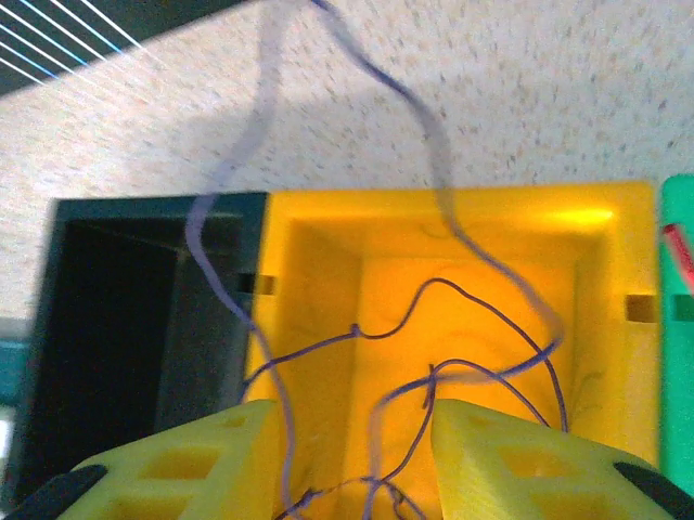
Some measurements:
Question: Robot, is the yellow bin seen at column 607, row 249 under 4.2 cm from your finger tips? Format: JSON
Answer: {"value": false}

